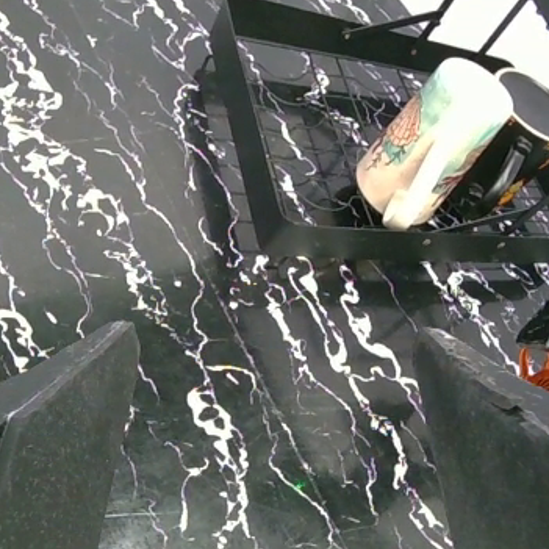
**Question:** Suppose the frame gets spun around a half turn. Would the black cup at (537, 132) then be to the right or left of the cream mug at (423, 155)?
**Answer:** Left.

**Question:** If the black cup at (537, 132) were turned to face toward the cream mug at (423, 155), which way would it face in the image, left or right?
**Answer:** Left.

